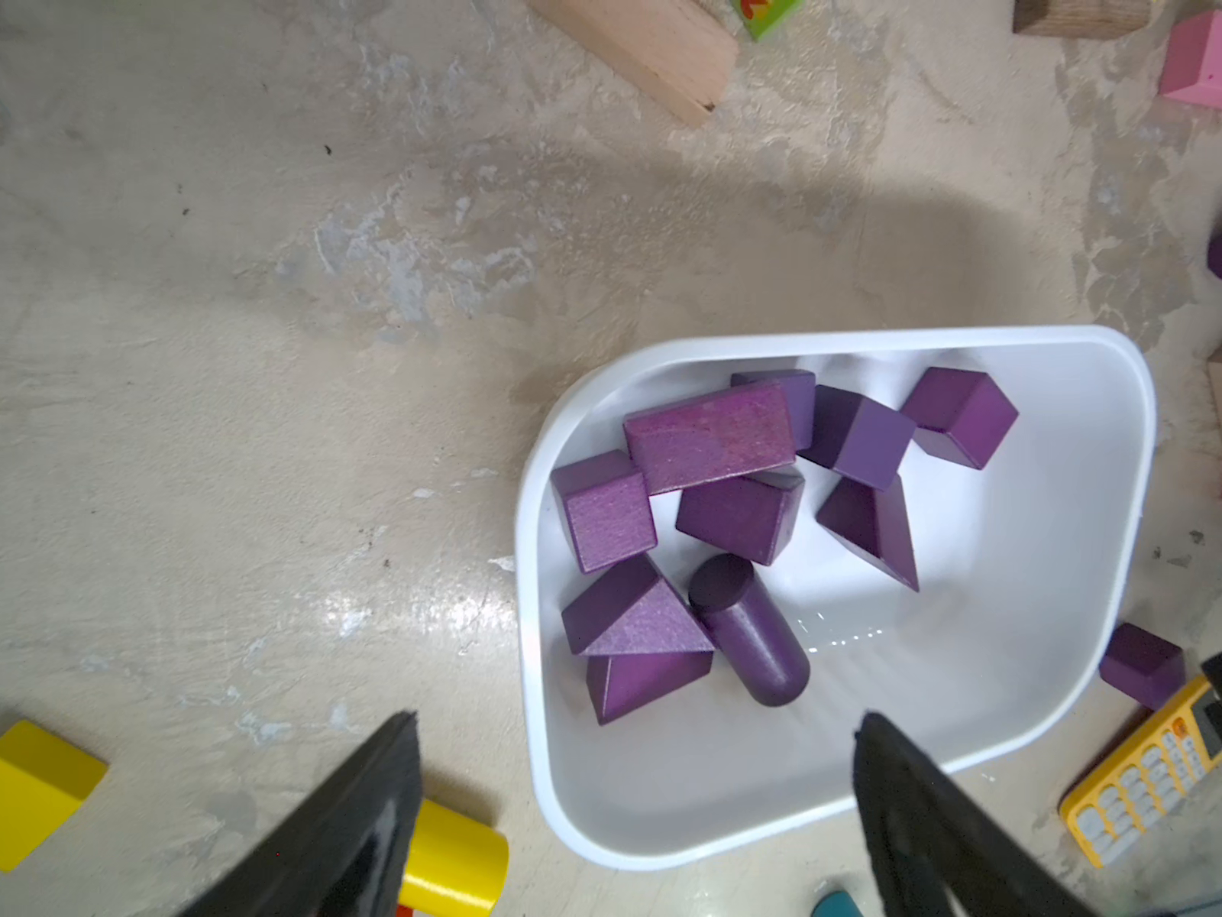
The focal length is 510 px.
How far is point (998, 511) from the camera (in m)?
0.256
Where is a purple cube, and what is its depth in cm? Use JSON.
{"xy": [962, 412], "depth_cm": 20.8}
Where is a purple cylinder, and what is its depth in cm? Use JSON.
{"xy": [748, 628], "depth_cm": 20.1}
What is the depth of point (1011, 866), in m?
0.061
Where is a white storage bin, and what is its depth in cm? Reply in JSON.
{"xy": [972, 657], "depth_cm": 25.1}
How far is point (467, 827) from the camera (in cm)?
20.4
